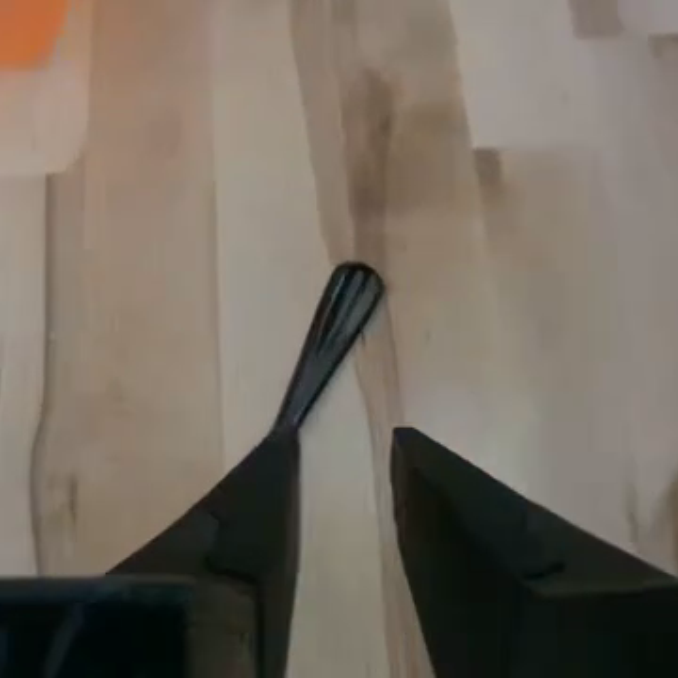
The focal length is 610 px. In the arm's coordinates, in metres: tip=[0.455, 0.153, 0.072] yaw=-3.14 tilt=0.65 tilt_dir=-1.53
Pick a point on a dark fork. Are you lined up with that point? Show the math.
Dark fork: pixel (330, 330)
Where the gripper would land, going straight down: (333, 482)
Error right in the image ≈ -0.001 m
Error up in the image ≈ 0.046 m
Image right, in the arm's axes = (cos(yaw), sin(yaw)) = (cos(-3.14), sin(-3.14)) = (-1.000, -0.002)
Image up, in the arm's axes = (-sin(yaw), cos(yaw)) = (0.002, -1.000)
Move = error right · image right + error up · image up = -0.001 · (-1.000, -0.002) + 0.046 · (0.002, -1.000) = (0.001, -0.046) m
Target = tip + move = (0.455, 0.153) + (0.001, -0.046) = (0.456, 0.107) m
Distance to move = √(0.001² + (-0.046)²) = 0.046 m
Lined up (within 0.02 m)? 0.046 ≥ 0.02, so no
